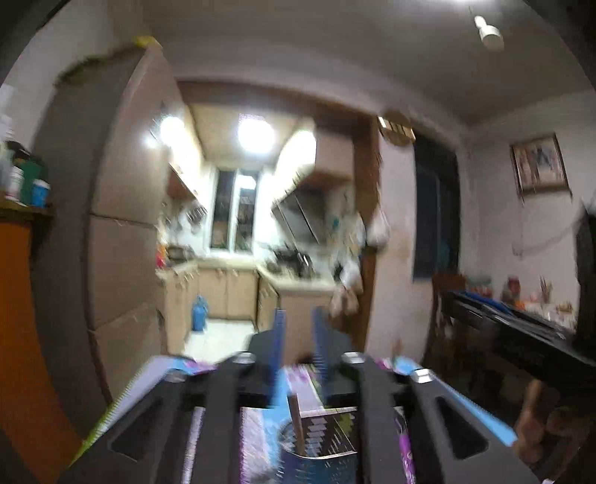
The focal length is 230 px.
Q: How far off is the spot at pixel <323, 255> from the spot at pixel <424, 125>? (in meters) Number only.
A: 1.66
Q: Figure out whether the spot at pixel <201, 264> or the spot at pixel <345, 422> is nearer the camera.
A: spot at pixel <345, 422>
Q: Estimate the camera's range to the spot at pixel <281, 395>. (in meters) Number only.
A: 0.44
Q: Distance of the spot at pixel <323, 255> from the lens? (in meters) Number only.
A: 2.35
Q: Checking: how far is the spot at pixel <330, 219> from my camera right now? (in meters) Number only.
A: 2.20
